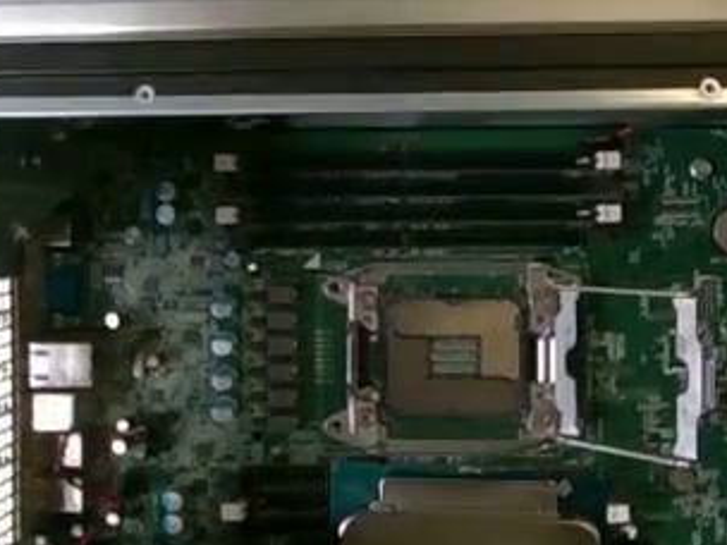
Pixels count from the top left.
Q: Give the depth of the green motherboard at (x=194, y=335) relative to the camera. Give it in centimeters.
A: 38.8 centimetres
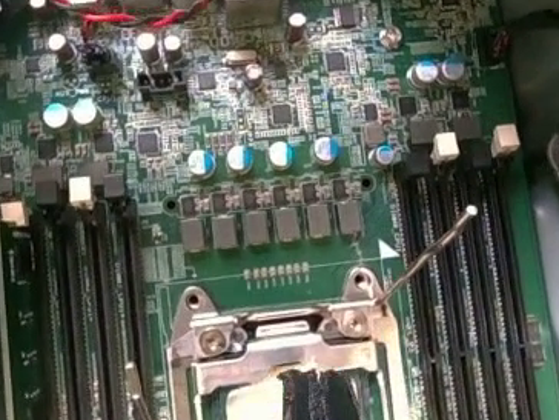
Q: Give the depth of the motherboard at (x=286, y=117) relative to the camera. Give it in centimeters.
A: 20.5 centimetres
